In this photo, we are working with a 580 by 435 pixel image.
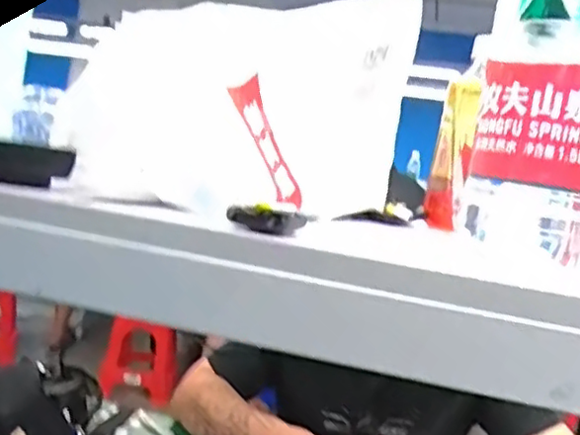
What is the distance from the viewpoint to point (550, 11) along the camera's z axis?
37.2 centimetres

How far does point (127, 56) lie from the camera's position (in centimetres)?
48.6

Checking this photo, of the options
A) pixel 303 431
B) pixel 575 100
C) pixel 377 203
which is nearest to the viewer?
pixel 575 100

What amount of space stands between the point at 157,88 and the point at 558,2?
0.29 meters

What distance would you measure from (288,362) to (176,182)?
2.313 feet

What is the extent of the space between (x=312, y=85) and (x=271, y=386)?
2.755ft

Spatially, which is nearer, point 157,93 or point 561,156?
point 561,156

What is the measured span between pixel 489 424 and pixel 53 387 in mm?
656

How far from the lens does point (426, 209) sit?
0.64 meters

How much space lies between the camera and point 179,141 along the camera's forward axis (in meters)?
0.55

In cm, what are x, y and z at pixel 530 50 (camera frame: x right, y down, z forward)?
(13.7, -9.5, 38.1)

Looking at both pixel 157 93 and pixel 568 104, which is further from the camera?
pixel 157 93

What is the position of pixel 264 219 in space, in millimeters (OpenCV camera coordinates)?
(-14, 1, 357)

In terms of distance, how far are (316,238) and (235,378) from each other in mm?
744

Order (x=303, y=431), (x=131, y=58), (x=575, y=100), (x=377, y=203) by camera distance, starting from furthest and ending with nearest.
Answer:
(x=303, y=431) → (x=377, y=203) → (x=131, y=58) → (x=575, y=100)

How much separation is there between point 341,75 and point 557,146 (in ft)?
0.58

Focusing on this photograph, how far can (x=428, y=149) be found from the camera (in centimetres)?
63.7

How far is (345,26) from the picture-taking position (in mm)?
485

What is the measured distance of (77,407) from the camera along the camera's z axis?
1.11 metres

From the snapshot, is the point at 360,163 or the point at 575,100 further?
the point at 360,163

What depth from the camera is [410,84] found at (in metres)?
0.52

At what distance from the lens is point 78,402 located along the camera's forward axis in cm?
110.2

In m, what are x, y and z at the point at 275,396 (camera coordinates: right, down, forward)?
(-0.027, 0.326, 1.228)
